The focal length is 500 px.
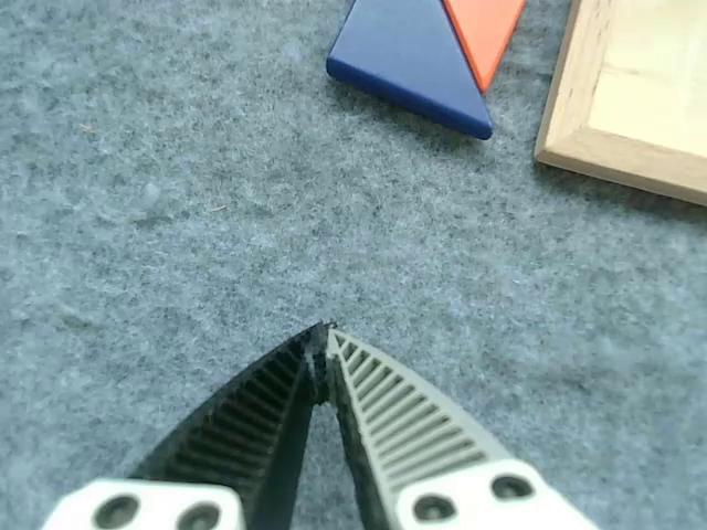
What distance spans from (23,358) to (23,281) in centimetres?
2.0

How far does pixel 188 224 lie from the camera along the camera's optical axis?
0.134 metres

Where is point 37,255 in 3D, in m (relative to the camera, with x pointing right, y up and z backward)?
(-0.084, 0.004, -0.133)

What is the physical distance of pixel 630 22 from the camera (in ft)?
0.443

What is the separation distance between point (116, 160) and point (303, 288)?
6.2cm

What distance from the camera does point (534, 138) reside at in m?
0.136

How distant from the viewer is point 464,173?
0.443ft

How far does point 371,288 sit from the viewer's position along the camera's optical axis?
0.132 m

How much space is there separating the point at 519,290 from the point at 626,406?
38 mm

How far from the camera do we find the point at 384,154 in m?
0.137

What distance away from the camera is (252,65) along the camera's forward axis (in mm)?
140

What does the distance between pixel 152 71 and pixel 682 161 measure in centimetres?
14.4

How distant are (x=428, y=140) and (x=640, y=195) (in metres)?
0.058

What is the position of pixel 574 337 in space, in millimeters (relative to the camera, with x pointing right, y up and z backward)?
(57, -17, -127)

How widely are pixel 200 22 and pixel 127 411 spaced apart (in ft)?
0.353

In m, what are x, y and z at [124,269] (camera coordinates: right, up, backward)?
(-0.060, 0.000, -0.133)

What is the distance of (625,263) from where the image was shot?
12.8cm

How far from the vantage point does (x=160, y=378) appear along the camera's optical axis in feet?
0.420
